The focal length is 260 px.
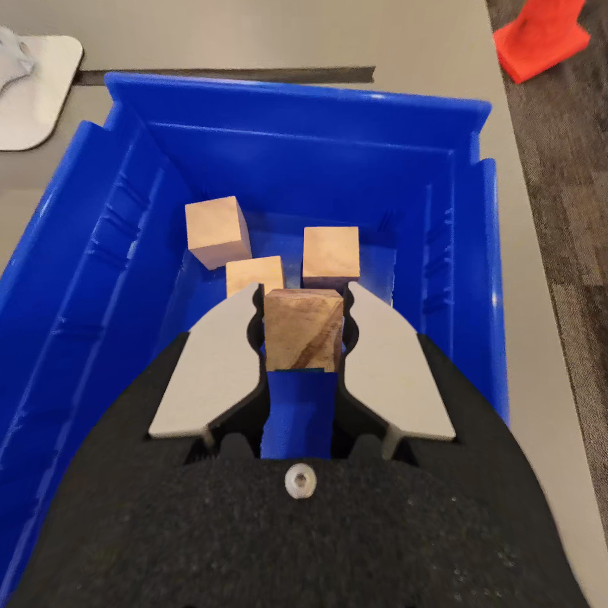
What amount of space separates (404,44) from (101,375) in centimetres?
43.3

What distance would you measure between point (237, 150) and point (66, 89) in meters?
0.275

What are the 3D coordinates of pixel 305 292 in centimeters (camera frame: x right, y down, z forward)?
(0.1, -0.6, 14.0)

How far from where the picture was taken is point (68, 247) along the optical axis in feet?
0.442

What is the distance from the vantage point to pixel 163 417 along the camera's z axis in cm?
6.4

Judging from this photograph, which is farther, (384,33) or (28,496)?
(384,33)

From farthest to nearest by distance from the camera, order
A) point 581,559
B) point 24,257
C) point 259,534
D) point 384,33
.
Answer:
point 384,33, point 581,559, point 24,257, point 259,534

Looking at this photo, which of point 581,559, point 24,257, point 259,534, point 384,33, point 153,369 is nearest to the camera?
point 259,534

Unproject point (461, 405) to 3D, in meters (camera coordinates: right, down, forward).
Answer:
(0.042, 0.027, 0.068)

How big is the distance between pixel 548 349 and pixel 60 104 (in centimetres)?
52.3

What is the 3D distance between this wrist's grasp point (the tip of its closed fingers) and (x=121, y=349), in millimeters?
133

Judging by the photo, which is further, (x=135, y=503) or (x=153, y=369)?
(x=153, y=369)

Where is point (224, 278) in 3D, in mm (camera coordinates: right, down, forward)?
(-68, -22, 219)

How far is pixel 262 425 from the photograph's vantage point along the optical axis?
0.077 meters

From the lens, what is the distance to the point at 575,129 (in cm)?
110.2

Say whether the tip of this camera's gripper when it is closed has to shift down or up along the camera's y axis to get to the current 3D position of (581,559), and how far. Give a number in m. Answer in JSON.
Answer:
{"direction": "down", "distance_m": 0.170}

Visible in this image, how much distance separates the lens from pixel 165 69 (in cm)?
29.2

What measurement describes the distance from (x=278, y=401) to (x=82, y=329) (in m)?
0.131

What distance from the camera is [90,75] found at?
29.4cm

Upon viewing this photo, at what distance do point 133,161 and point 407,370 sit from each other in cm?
20.1

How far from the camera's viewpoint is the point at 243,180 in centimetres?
20.1

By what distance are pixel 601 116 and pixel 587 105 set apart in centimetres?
7.2

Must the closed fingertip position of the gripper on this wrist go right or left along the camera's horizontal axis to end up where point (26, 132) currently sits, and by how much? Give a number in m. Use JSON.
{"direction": "left", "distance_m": 0.292}

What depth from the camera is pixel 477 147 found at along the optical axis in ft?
0.443

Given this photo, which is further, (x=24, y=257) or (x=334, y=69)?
(x=334, y=69)

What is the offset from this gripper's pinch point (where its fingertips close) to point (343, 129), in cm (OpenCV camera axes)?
(2.4, -9.4, 0.9)

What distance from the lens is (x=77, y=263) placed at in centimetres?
14.0
